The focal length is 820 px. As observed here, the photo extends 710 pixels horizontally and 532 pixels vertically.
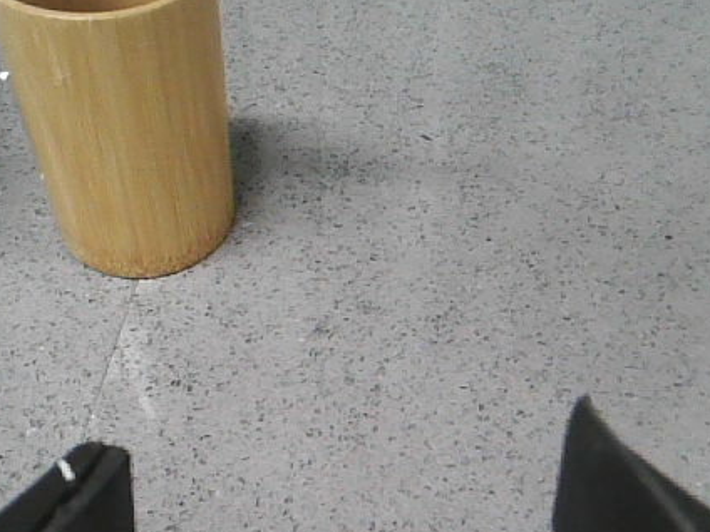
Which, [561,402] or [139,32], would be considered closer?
[139,32]

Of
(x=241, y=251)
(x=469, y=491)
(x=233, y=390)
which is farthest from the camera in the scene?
(x=241, y=251)

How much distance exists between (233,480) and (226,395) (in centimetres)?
3.7

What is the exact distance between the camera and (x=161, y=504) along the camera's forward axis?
29.5 cm

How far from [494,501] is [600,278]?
12.2 cm

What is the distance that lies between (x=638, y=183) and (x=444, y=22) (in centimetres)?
16.1

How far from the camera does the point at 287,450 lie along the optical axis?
0.311 metres

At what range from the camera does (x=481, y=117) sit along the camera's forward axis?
0.444m

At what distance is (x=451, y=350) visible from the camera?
1.129 feet

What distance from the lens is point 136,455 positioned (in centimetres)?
30.7

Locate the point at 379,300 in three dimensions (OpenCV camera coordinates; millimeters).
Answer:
(11, 15, 360)

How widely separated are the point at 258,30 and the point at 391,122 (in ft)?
0.365

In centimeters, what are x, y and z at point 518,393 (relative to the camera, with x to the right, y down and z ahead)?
(6.5, 5.1, 33.2)

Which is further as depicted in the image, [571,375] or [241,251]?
[241,251]

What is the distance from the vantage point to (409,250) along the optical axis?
380mm

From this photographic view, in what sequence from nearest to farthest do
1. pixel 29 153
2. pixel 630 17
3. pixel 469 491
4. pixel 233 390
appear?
pixel 469 491
pixel 233 390
pixel 29 153
pixel 630 17

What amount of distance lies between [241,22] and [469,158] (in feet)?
0.562

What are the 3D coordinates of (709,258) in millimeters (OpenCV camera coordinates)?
(161, -3, 384)

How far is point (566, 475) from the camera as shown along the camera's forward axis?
0.110m

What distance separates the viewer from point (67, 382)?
1.070ft

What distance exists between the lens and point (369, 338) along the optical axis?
0.346 meters

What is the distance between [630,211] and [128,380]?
245mm

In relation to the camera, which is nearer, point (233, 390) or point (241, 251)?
point (233, 390)
